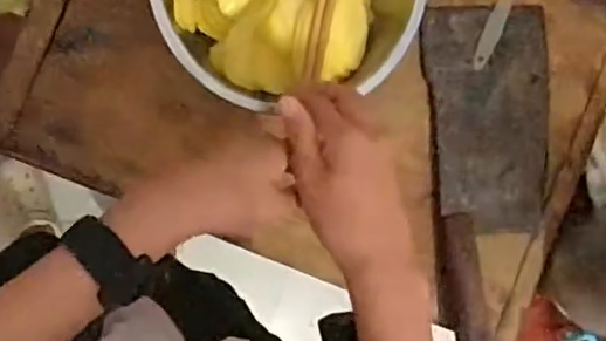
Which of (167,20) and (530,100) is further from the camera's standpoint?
(530,100)

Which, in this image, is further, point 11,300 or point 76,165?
point 76,165

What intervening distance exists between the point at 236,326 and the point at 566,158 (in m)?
0.346

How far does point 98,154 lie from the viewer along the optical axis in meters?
0.590

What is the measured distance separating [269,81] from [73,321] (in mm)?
260

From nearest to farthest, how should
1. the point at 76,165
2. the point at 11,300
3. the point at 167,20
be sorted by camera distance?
the point at 11,300 → the point at 167,20 → the point at 76,165

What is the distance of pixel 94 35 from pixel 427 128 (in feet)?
1.003

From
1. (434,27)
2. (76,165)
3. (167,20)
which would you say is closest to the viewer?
(167,20)

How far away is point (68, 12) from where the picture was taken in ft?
1.865

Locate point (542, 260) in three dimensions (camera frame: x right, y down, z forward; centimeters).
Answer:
(21.9, 8.2, 70.4)

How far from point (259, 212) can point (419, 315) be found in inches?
4.49

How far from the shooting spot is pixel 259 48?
55.7cm

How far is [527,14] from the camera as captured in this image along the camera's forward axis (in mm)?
678

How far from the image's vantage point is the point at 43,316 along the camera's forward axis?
1.158 feet

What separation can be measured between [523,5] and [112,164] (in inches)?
15.77

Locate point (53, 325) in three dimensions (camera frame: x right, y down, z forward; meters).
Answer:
(-0.128, 0.080, 0.356)

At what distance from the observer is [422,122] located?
651 mm

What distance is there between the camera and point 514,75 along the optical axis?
0.676 metres

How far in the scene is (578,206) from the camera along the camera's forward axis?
0.744 m

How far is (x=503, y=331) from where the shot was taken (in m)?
0.699

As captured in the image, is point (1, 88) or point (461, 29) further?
point (461, 29)

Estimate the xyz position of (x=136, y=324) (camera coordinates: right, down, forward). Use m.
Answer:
(-0.112, 0.103, 0.470)

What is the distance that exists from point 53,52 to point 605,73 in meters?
0.511
